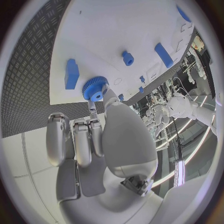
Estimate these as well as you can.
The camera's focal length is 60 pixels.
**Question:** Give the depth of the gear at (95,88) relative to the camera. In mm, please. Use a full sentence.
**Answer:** From where the picture was taken, the gear at (95,88) is about 116 millimeters away.

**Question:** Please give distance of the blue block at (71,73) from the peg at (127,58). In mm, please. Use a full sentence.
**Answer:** The real-world distance between the blue block at (71,73) and the peg at (127,58) is approximately 68 millimeters.

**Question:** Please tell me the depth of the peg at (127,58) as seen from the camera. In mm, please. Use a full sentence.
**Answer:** The camera is separated from the peg at (127,58) by 69 millimeters.

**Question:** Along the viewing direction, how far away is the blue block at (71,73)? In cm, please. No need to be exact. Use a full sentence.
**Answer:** Along the camera's viewing axis, the blue block at (71,73) is 5 centimeters out.

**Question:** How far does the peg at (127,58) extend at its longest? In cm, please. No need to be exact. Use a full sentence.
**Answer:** Measured along its longest side, the peg at (127,58) is about 2 centimeters.

